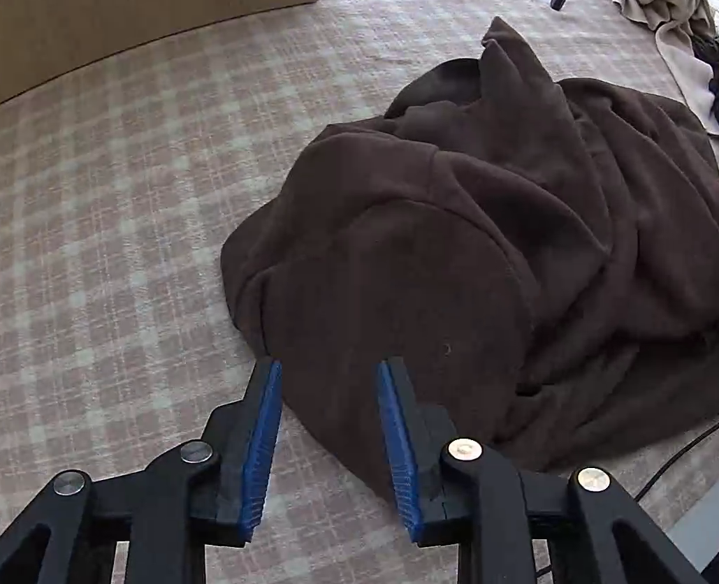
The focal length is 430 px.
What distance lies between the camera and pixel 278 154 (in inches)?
12.46

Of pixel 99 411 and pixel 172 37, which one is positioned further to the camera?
pixel 172 37

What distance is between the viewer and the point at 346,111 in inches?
13.25

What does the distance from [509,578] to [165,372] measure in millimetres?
253

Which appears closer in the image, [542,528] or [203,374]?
[542,528]

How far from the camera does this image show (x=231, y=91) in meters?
0.335

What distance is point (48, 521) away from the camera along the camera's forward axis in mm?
53

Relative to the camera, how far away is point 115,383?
0.814 feet

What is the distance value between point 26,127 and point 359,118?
1.068 ft

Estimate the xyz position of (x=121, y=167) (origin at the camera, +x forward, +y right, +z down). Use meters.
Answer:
(0.299, -0.192, -0.098)

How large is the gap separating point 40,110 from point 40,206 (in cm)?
12.3

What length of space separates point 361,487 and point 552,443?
0.396 feet

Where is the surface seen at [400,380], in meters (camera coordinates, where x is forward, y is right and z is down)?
(0.104, 0.010, 0.022)

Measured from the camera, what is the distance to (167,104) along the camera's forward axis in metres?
0.324

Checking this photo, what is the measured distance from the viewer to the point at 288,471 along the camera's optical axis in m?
0.246

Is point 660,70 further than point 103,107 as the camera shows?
Yes

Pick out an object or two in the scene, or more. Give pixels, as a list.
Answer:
- dark brown fleece garment (505, 242)

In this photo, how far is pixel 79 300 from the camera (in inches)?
10.29
